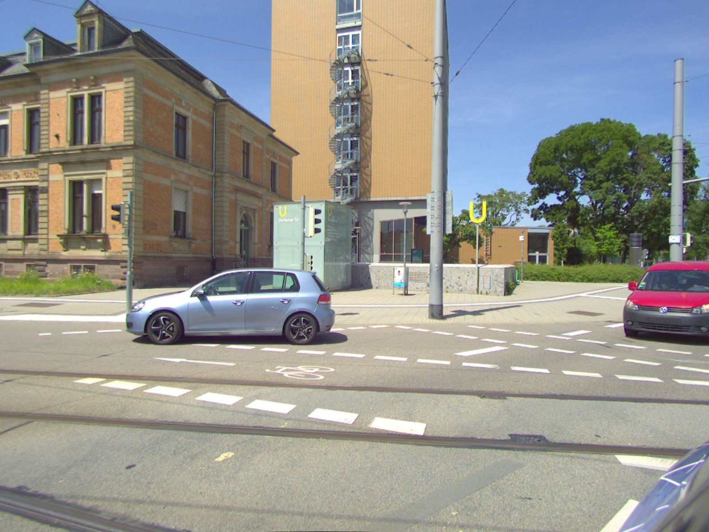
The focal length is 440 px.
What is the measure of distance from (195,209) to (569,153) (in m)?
60.0

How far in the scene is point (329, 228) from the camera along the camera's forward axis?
20.9 metres

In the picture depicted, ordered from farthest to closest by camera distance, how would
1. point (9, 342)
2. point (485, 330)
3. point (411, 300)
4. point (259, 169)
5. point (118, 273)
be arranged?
point (259, 169)
point (118, 273)
point (411, 300)
point (485, 330)
point (9, 342)

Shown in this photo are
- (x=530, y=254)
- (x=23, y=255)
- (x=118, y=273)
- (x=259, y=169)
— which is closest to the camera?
(x=118, y=273)

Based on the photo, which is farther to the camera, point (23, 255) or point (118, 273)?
point (23, 255)

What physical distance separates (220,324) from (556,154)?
64603mm

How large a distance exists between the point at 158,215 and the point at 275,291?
1511cm

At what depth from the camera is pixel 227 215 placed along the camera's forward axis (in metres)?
27.1

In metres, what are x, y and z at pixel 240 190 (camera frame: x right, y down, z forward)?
(-7.59, -4.83, 28.80)

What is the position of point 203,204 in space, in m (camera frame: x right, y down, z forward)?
(-9.08, -3.56, 25.74)

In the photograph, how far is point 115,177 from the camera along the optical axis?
797 inches

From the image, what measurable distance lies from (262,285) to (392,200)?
1467 inches

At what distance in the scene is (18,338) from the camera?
330 inches

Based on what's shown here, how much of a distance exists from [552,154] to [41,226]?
6144cm

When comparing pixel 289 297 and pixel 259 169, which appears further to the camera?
pixel 259 169

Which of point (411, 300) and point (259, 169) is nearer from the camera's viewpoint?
point (411, 300)

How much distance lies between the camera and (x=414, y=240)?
45.0m

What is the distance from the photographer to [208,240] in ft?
86.3

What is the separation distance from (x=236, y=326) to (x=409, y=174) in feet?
127

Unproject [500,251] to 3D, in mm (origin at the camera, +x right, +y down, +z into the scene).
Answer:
(15184, -1474, 47234)

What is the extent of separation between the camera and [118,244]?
20.2 m

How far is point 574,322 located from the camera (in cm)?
1362

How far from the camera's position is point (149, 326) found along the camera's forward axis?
310 inches
